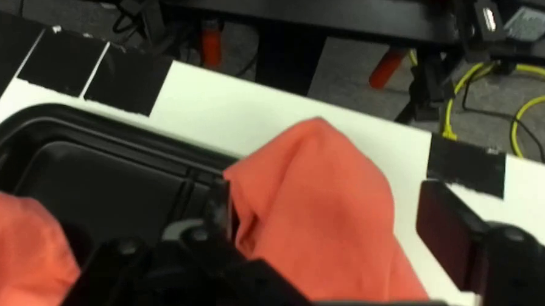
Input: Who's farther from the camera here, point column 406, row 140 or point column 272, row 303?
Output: point column 406, row 140
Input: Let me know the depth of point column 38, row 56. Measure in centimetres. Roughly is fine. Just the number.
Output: 32
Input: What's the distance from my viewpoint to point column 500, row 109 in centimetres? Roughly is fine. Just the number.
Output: 122
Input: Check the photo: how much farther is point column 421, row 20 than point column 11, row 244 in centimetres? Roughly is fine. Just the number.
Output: 16
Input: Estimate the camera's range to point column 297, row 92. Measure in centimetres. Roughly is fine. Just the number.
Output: 65
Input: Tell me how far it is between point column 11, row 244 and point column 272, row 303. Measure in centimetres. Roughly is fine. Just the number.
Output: 19
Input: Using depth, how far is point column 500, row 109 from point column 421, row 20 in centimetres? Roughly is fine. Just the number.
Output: 96
